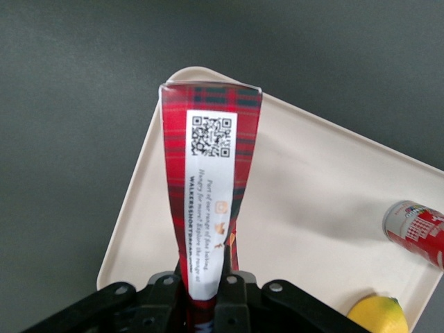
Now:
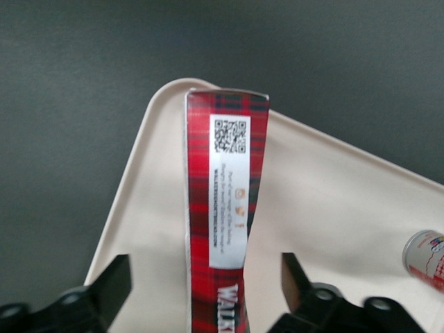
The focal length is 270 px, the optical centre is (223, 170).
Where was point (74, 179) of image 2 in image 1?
[101, 152]
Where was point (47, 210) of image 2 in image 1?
[80, 177]
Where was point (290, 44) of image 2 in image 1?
[284, 35]
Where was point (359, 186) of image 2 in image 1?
[345, 160]
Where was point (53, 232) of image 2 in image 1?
[85, 196]
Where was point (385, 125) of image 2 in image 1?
[369, 106]
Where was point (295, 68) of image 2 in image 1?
[289, 56]
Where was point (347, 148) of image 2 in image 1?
[334, 127]
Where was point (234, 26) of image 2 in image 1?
[235, 20]
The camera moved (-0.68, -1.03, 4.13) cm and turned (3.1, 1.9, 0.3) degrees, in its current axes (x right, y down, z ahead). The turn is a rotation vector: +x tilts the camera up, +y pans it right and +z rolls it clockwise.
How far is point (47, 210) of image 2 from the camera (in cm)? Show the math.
In image 1: (80, 177)
Lens distortion: small
With the camera's turn undone = (80, 177) rotated by (-3.1, -1.9, -0.3) degrees = (68, 193)
Disparity in x = 68 - 47 = 21 px
Pixels from centre = 68 - 223 = -155 px
Depth = (focal length · move right - pixels from centre · move ahead) / disparity = (270 · (-0.68) - (-155) · 4.13) / 21 = (-183.6 - (-640.15)) / 21 = 456.55 / 21 = 21.7 cm
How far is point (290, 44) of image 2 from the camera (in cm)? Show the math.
In image 1: (284, 35)
Lens distortion: small
With the camera's turn undone = (284, 35) rotated by (-3.1, -1.9, -0.3) degrees = (273, 53)
Disparity in x = 273 - 290 = -17 px
Pixels from centre = 273 - 223 = 50 px
Depth = (focal length · move right - pixels from centre · move ahead) / disparity = (270 · (-0.68) - 50 · 4.13) / (-17) = (-183.6 - 206.5) / (-17) = -390.1 / (-17) = 22.9 cm
